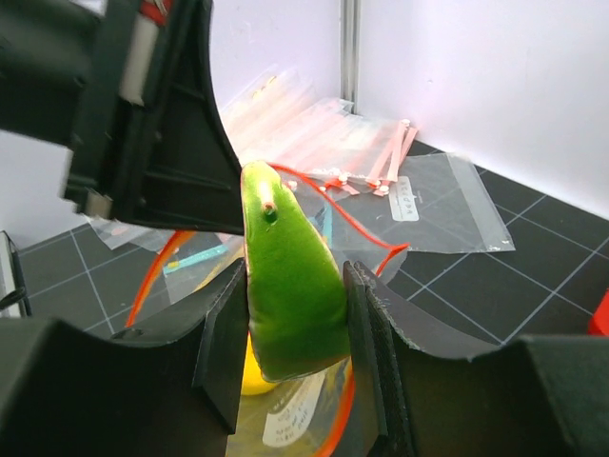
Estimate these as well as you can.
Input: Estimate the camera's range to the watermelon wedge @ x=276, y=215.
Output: 11.9 centimeters
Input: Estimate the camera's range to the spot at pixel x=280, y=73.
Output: 74.6 centimeters
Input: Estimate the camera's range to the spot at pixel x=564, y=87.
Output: 52.3 centimeters
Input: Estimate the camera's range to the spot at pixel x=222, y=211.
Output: 19.5 centimeters
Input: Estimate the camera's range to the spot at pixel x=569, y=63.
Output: 50.7 centimeters
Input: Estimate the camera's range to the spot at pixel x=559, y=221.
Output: 53.4 centimeters
